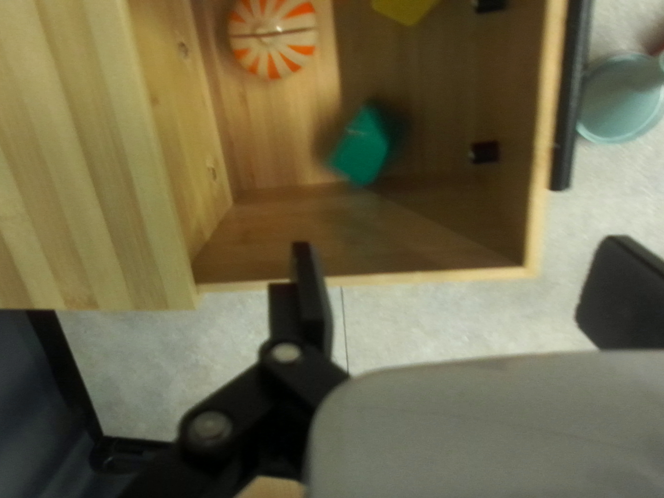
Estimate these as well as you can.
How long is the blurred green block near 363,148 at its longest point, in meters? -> 0.047 m.
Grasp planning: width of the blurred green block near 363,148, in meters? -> 0.033 m.
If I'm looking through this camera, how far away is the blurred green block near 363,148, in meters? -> 0.320 m.
